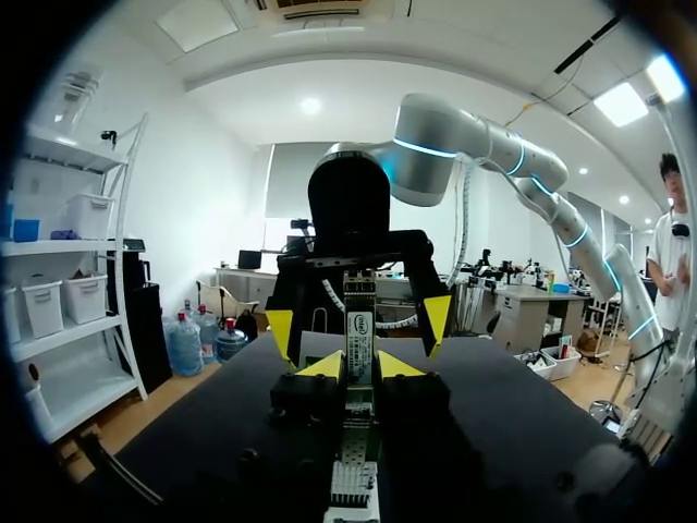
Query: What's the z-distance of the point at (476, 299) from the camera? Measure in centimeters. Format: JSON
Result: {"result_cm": 222.8}
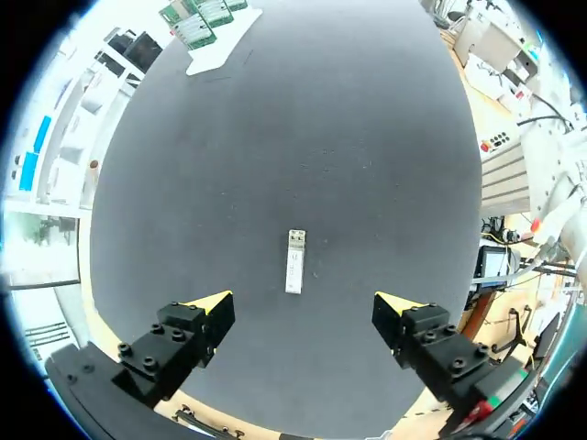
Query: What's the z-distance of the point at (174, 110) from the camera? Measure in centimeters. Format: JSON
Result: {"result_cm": 20.9}
